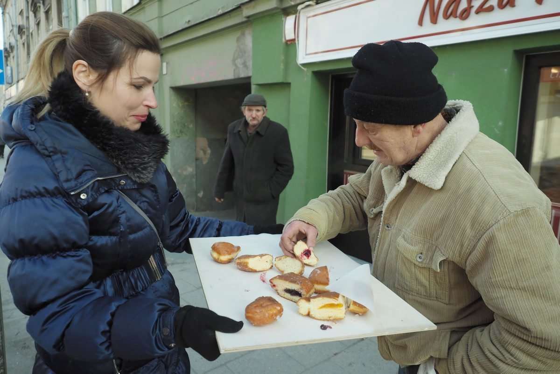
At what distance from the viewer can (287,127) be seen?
5555 millimetres

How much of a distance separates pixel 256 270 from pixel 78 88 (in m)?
0.95

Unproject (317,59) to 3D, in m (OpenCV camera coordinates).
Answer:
(0.46, -1.58, 4.91)

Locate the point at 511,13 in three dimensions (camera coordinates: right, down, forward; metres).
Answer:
(1.82, -1.37, 3.13)

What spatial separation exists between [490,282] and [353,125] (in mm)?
4068

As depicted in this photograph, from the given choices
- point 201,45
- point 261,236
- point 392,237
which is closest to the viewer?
point 392,237

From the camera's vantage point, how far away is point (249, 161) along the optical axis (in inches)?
189

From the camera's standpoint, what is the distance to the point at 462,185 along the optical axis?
1.24 meters

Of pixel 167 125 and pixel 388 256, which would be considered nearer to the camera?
pixel 388 256

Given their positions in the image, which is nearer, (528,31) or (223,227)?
(223,227)

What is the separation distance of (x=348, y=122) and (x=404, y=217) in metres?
3.87

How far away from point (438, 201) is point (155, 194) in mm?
1001

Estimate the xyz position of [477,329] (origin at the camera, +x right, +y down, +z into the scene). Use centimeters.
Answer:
(63, 45, 126)

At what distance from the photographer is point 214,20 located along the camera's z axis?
653 centimetres

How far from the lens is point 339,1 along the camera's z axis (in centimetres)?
457

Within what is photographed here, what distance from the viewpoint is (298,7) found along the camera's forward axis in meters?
4.98

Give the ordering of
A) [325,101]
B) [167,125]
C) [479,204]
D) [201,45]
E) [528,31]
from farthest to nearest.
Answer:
[167,125] → [201,45] → [325,101] → [528,31] → [479,204]

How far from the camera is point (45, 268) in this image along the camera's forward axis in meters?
1.09

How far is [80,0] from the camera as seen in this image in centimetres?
1291

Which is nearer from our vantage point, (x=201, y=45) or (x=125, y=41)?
(x=125, y=41)

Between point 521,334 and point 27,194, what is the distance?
144cm

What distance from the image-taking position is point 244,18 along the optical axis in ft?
19.1

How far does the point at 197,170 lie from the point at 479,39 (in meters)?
6.44
